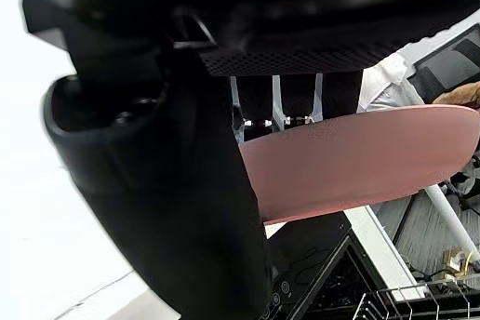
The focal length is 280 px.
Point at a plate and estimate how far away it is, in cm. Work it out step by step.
Position in the image: (370, 157)
Edge pixels: (356, 114), (375, 203)
Apparent span = sqrt((375 - 356)**2 + (203 - 114)**2) = 91 px
True span ~ 3.1 cm
Distance from the camera = focal length * true span / apparent span = 280 * 3.1 / 91 = 9.5 cm
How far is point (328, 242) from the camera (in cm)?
51.5
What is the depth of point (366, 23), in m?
0.052
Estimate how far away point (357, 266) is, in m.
0.547
